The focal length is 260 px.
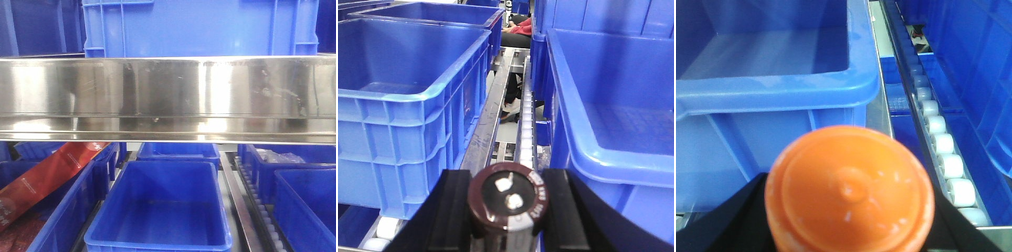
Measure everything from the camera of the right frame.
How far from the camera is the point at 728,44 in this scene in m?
0.542

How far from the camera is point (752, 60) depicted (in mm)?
488

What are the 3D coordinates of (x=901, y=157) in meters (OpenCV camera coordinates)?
(0.020, 0.014, 0.083)

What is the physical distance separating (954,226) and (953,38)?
0.397 metres

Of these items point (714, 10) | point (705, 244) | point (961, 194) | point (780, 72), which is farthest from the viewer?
point (714, 10)

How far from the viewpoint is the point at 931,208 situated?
7.5cm

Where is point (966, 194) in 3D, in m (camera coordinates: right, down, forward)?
(0.141, 0.088, 0.285)

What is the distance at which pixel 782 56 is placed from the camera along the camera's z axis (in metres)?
0.496

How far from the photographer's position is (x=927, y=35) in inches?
21.81

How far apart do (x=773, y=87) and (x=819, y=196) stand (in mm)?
96

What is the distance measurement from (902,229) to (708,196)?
0.781ft

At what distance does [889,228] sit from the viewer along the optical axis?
0.222 ft

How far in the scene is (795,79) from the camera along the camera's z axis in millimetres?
159

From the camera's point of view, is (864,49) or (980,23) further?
(980,23)

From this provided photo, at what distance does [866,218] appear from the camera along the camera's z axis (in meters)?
0.070

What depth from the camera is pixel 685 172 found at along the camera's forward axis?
0.739ft

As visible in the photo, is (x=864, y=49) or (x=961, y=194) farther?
(x=961, y=194)

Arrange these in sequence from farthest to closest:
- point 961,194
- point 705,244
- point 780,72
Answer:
point 780,72
point 961,194
point 705,244

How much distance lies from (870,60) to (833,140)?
97 mm

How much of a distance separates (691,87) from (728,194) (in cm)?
13.0

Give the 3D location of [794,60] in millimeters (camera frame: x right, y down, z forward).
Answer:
(-80, -101, 483)

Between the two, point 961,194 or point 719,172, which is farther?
point 961,194

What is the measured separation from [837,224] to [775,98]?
10.1 centimetres
